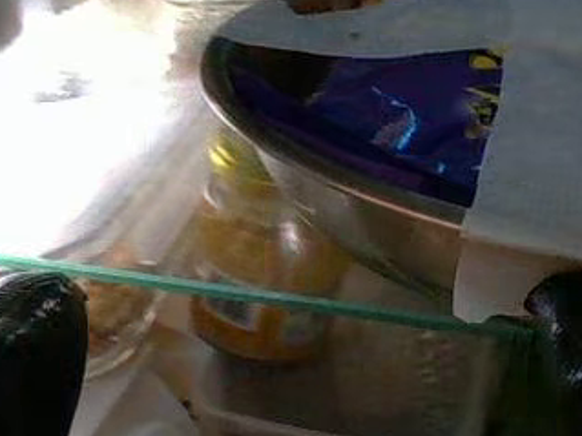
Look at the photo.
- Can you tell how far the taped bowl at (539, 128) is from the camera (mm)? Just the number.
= 118
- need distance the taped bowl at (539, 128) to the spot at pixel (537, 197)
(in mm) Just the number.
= 21
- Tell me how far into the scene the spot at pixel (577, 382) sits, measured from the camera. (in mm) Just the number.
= 87
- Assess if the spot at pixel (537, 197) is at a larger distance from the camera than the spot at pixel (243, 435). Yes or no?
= No.
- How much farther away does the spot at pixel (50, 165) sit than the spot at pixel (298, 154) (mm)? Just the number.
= 128
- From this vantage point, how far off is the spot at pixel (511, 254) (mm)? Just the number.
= 101
